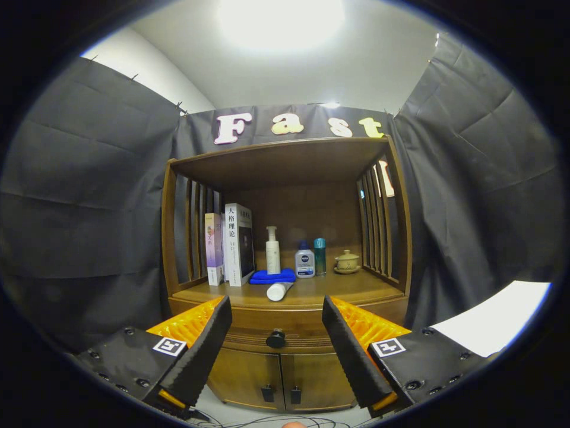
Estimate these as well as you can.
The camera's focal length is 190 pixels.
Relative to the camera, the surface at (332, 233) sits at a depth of 697 millimetres.
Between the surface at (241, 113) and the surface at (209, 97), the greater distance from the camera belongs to the surface at (209, 97).
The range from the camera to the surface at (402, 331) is 74 millimetres.
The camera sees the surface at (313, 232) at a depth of 706 millimetres.
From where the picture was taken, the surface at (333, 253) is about 681 millimetres away.
